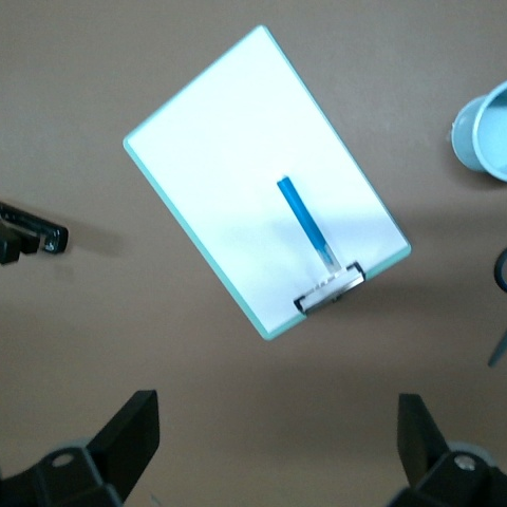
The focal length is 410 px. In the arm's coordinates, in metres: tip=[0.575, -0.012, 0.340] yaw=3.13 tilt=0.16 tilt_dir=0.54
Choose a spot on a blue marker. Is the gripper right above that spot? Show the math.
Blue marker: at (317, 238)
Spot straight below the gripper: (334, 249)
Offset right in the picture ~ -0.020 m
Offset up in the picture ~ 0.015 m
Picture right, in the arm's axes = (cos(yaw), sin(yaw)) = (cos(3.13), sin(3.13)) = (-1.000, 0.012)
Picture up, in the arm's axes = (-sin(yaw), cos(yaw)) = (-0.012, -1.000)
Move = offset right * picture right + offset up * picture up = -0.020 * (-1.000, 0.012) + 0.015 * (-0.012, -1.000) = (0.020, -0.015) m
Goal = tip + move = (0.575, -0.012) + (0.020, -0.015) = (0.595, -0.027) m
Length of the move = sqrt(0.020**2 + (-0.015)**2) = 0.025 m
Lined up (within 0.02 m)? 0.025 >= 0.02, so no
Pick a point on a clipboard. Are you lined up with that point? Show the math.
Clipboard: at (244, 127)
Spot straight below the gripper: (334, 249)
Offset right in the picture ~ -0.107 m
Offset up in the picture ~ 0.144 m
Picture right, in the arm's axes = (cos(yaw), sin(yaw)) = (cos(3.13), sin(3.13)) = (-1.000, 0.012)
Picture up, in the arm's axes = (-sin(yaw), cos(yaw)) = (-0.012, -1.000)
Move = offset right * picture right + offset up * picture up = -0.107 * (-1.000, 0.012) + 0.144 * (-0.012, -1.000) = (0.105, -0.145) m
Goal = tip + move = (0.575, -0.012) + (0.105, -0.145) = (0.680, -0.157) m
Length of the move = sqrt(0.105**2 + (-0.145)**2) = 0.179 m
Lined up (within 0.02 m)? 0.179 >= 0.02, so no
